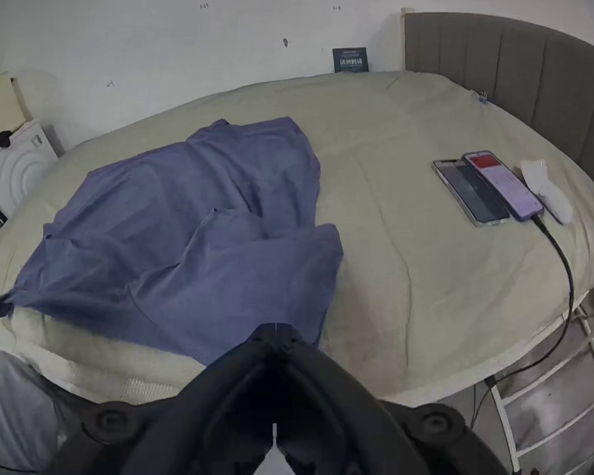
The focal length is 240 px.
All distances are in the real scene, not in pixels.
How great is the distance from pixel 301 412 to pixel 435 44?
108.8 cm

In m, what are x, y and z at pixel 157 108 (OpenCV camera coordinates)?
(-0.743, -0.693, 0.989)

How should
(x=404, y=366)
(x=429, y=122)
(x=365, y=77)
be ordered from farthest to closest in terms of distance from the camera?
(x=365, y=77) > (x=429, y=122) > (x=404, y=366)

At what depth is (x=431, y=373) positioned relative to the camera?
160 millimetres

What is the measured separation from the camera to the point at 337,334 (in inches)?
7.75

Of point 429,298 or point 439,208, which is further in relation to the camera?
point 439,208

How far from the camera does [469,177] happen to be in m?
0.30

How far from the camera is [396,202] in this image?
0.29 m

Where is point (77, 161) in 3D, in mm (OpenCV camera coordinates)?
(-953, -320, 687)

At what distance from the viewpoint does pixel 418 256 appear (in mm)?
235

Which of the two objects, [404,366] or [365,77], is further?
[365,77]

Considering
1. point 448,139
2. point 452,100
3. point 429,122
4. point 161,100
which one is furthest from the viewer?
point 161,100

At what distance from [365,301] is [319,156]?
26.0cm

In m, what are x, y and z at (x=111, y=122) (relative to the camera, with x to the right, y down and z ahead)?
(-1.083, -0.672, 0.980)

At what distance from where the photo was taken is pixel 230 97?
802mm

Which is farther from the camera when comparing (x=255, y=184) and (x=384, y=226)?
(x=255, y=184)

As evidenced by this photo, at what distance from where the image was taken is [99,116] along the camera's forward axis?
93.3cm

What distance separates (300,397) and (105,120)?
1.61 m

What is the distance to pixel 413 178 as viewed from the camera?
0.32 meters

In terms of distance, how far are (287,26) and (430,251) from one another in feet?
3.78

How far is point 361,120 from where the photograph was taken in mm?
456

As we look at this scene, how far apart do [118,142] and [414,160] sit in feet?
3.28

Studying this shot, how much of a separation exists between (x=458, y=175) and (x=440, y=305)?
22.6cm
